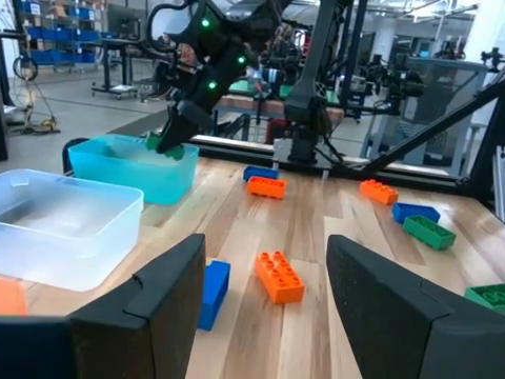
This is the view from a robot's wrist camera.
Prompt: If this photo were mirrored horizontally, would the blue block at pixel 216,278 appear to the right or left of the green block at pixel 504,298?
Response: right

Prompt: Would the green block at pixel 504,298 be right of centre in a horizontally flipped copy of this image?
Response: no

